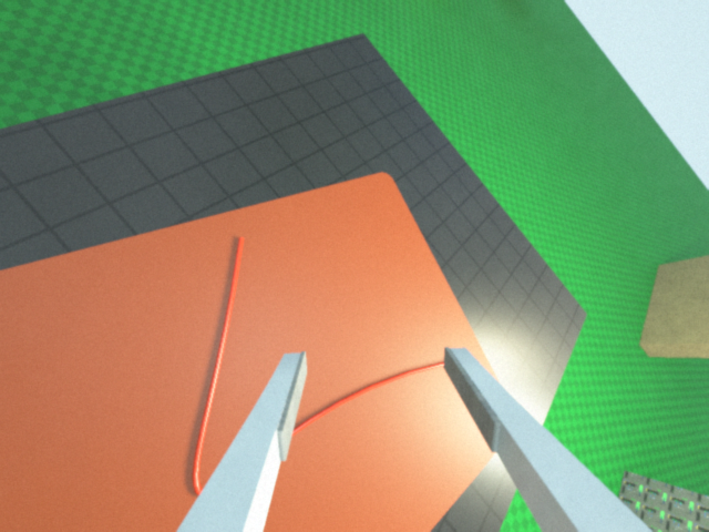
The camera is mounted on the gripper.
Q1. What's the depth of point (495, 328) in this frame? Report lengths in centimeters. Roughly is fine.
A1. 39 centimeters

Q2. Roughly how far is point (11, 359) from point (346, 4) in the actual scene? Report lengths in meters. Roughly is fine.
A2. 1.96 meters

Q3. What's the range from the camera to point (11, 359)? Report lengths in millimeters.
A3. 200 millimeters

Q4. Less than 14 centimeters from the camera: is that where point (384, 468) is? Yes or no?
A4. no

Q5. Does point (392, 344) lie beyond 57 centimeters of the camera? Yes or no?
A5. no

